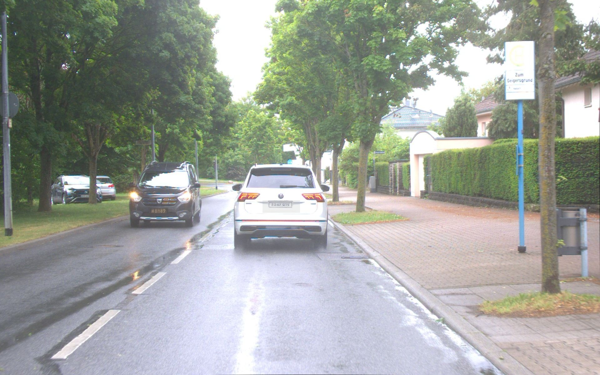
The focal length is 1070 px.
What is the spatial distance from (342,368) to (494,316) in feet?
10.7

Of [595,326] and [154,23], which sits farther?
[154,23]

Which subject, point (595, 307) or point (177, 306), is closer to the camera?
point (595, 307)

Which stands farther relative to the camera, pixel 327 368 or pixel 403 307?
pixel 403 307

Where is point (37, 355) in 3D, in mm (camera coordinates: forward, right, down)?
(8367, -2035, 1336)

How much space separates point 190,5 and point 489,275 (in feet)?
75.3

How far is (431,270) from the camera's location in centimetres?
1536

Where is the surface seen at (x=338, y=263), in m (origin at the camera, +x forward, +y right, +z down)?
(17.28, 0.66, 1.29)

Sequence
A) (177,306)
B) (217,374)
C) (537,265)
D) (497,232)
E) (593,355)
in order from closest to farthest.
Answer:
(217,374) < (593,355) < (177,306) < (537,265) < (497,232)

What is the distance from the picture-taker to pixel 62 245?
2111 cm

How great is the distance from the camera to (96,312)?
1092 centimetres

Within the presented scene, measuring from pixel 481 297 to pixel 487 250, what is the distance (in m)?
5.80

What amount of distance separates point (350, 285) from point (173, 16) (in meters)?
21.6

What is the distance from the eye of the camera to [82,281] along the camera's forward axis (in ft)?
46.3

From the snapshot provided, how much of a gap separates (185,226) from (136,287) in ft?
48.7

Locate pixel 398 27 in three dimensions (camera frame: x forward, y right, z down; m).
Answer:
(32.78, 3.08, -4.74)

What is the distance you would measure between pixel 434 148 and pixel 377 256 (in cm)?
3796

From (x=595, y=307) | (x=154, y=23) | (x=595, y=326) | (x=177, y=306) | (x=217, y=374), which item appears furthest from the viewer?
(x=154, y=23)

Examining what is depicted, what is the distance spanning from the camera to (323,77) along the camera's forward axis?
52.1 metres

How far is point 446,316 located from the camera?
11297 mm

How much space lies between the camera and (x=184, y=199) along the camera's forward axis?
2946cm

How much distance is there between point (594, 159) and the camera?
1142 inches

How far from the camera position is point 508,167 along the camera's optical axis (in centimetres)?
3473
